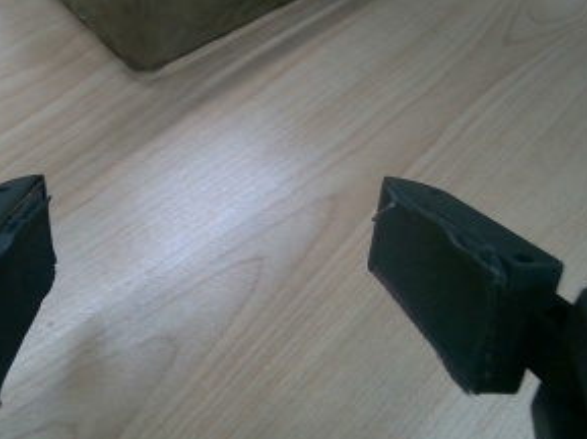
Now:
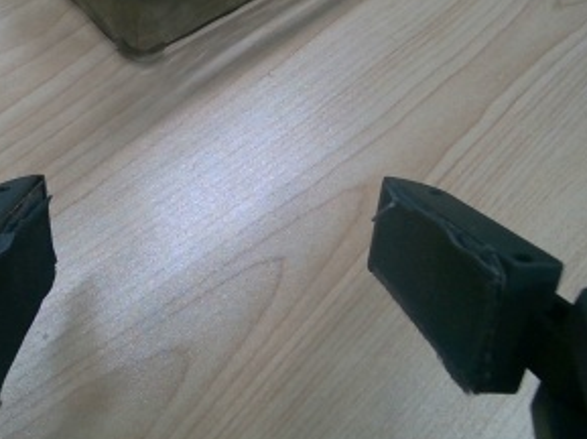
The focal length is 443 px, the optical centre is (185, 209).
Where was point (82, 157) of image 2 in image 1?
[84, 167]
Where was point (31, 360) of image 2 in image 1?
[38, 344]
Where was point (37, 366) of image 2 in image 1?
[43, 350]
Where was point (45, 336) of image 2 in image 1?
[50, 323]
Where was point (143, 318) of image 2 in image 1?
[137, 308]
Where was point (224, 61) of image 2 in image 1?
[212, 86]
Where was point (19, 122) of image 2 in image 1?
[28, 136]
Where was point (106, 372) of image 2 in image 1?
[104, 356]
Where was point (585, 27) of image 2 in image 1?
[530, 62]
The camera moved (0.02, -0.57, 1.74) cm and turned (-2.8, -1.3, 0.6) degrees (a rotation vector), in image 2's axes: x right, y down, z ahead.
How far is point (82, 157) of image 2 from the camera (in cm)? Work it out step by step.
Match in image 1: (84, 167)
Lens distortion: small
Corrected for the turn = (84, 167) rotated by (2.8, 1.3, -0.6) degrees = (93, 146)
Shift in x = 93 - 82 = 11 px
Pixels from centre = 93 - 185 = -92 px
Depth = (focal length * move right - pixels from centre * move ahead) / shift = (443 * 0.02 - (-92) * 1.74) / 11 = (8.86 - (-160.08)) / 11 = 168.94 / 11 = 15.4 cm
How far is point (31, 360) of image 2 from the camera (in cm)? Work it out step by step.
Match in image 1: (38, 344)
Lens distortion: small
Corrected for the turn = (38, 344) rotated by (2.8, 1.3, -0.6) degrees = (52, 321)
Shift in y = 321 - 360 = -39 px
Pixels from centre = 321 - 209 = 112 px
Depth = (focal length * move down - pixels from centre * move ahead) / shift = (443 * (-0.57) - 112 * 1.74) / (-39) = (-252.51 - 194.88) / (-39) = -447.39 / (-39) = 11.5 cm
